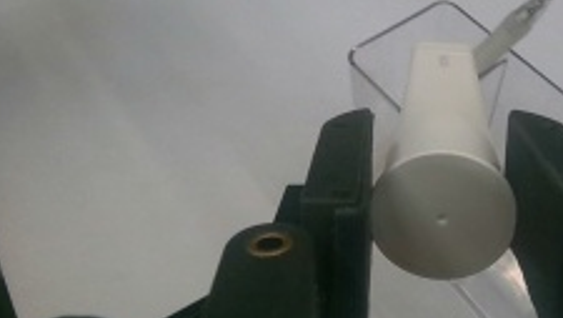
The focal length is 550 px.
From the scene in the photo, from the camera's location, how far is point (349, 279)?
0.071 m

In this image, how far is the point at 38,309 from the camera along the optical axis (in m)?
0.306

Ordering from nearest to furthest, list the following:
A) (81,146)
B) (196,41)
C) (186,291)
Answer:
(186,291) < (81,146) < (196,41)

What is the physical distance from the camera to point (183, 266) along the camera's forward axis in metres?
0.306

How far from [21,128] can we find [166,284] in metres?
0.150

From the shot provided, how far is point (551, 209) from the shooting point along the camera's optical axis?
0.219ft

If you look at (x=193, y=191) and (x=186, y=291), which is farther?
(x=193, y=191)

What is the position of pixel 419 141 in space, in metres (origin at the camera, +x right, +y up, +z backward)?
(0.021, 0.003, -0.082)

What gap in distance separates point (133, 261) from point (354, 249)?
0.261m

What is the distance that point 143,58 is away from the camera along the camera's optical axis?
393 millimetres

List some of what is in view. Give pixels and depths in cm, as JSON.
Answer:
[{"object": "white marker", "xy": [444, 184], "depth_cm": 7.7}]

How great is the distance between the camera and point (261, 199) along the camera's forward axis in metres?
0.321

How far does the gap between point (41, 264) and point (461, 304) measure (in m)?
0.223

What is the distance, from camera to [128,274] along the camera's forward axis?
1.011 ft

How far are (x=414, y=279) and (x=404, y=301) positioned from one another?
0.043 feet

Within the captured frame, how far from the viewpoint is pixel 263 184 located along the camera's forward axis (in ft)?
1.070

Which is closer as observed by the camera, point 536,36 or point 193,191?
point 193,191

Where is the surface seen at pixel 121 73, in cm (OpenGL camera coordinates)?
(-10.5, 5.8, -38.8)
